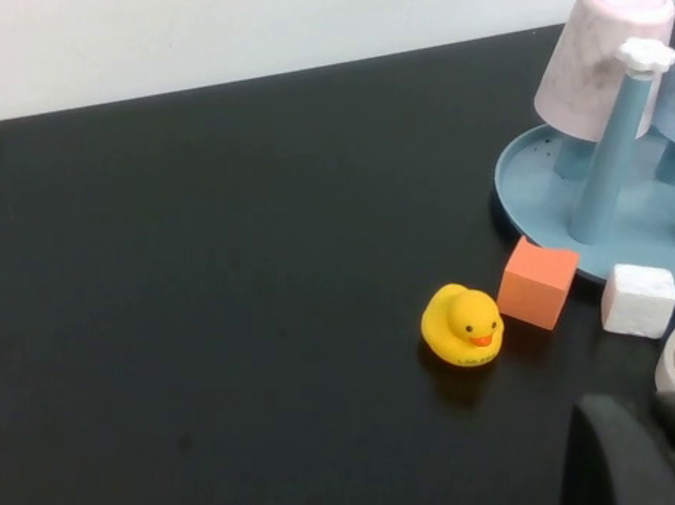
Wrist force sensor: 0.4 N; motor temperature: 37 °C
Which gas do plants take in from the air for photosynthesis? Carbon dioxide
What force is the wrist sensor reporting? 0.4 N
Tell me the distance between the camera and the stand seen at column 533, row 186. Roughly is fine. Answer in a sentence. It's 67 centimetres away.
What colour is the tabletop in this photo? Black
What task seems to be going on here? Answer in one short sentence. The robot may be about to pick up one of the small objects on the table, but no grasp has started.
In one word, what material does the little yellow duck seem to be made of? Rubber
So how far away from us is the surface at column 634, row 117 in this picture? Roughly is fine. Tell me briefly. Around 56 centimetres.
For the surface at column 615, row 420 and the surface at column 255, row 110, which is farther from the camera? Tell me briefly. the surface at column 255, row 110
